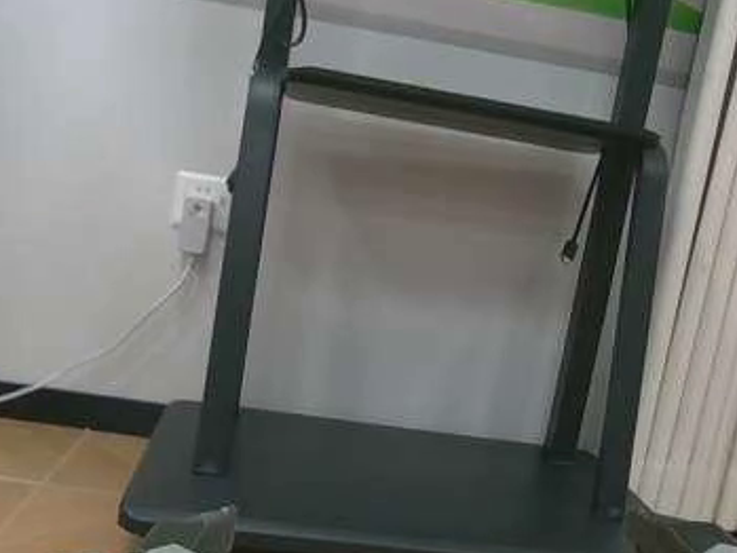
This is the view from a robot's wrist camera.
What's the distance from my viewpoint to the point at (167, 465) in metres? Format: JSON
=> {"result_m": 1.02}
For this photo, is the point at (281, 43) or the point at (319, 313) closer to the camera? Format: JSON
=> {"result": "point at (281, 43)"}
Of the two, the point at (68, 235) and the point at (651, 220), which is closest to the camera? Format: JSON
=> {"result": "point at (651, 220)"}
What's the depth of the point at (619, 178) in this frame in metres? Format: JSON
=> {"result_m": 1.21}
Does the point at (543, 380) sit beyond the 0.7m mark from the camera? Format: JSON
=> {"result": true}
How far is the point at (651, 220) from the point at (619, 178) in metres? Format: JSON
=> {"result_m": 0.14}
